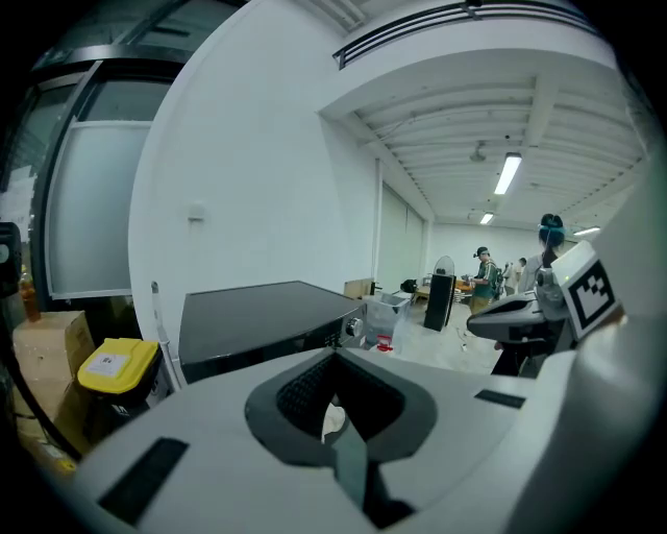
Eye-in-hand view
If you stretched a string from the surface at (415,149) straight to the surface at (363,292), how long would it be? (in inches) 88.9 inches
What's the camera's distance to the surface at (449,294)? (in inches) 99.4 inches
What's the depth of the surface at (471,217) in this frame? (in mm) 3949 millimetres
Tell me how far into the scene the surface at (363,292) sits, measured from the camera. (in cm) 202.4 centimetres
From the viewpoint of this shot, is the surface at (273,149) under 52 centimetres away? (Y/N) N
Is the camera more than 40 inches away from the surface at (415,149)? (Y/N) Y
